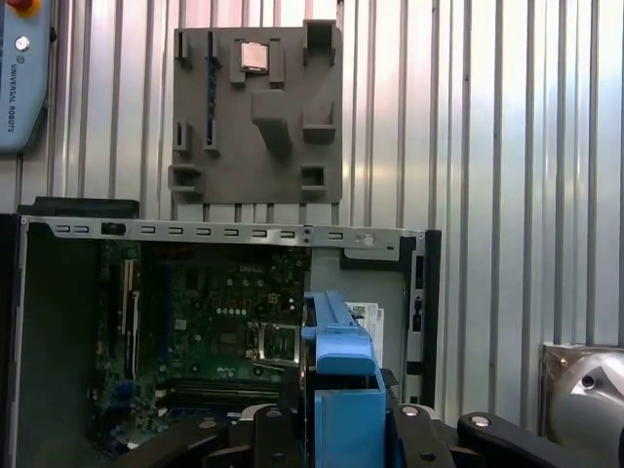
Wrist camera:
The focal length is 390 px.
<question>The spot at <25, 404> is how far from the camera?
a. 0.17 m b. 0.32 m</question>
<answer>b. 0.32 m</answer>
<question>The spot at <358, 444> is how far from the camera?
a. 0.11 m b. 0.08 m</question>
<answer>a. 0.11 m</answer>
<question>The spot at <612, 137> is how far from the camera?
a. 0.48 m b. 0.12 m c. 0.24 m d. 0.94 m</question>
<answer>a. 0.48 m</answer>
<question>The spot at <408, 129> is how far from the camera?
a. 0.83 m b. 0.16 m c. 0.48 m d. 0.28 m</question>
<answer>c. 0.48 m</answer>
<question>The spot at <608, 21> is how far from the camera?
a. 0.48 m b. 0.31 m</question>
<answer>a. 0.48 m</answer>
